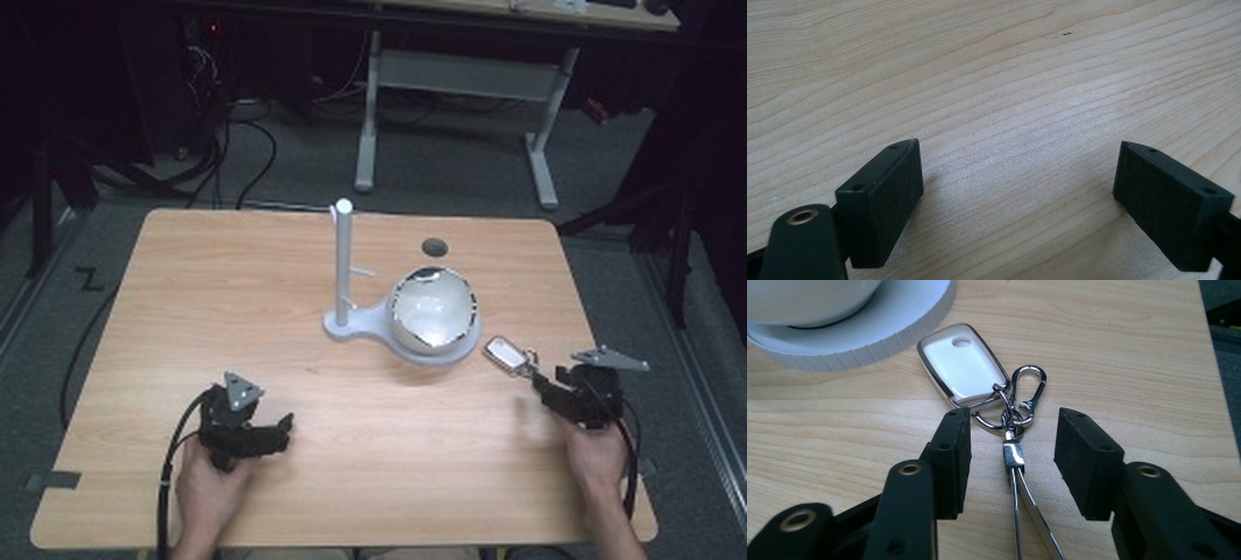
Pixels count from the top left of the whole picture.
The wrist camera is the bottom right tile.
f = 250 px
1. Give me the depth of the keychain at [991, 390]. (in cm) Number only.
14.7
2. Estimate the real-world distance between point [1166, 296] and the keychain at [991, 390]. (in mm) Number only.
172
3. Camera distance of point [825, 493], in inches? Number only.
5.2
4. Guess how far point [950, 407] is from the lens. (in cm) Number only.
15.6
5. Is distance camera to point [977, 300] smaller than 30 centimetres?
Yes.
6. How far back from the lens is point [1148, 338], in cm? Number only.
18.0
